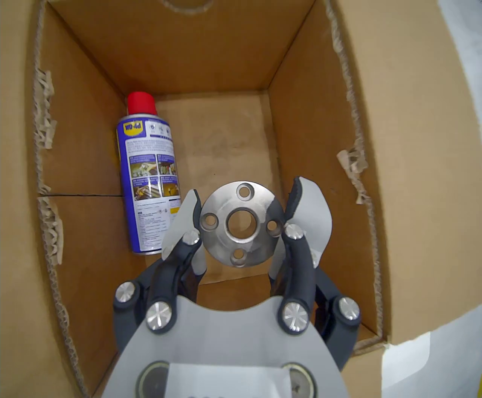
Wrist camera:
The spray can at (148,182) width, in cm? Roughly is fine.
about 6 centimeters
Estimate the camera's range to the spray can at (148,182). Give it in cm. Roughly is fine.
about 20 centimeters
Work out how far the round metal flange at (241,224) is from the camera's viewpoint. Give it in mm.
about 270 millimeters
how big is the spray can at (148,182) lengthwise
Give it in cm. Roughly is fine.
about 19 centimeters
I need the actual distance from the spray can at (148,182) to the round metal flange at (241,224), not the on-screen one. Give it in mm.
about 141 millimeters
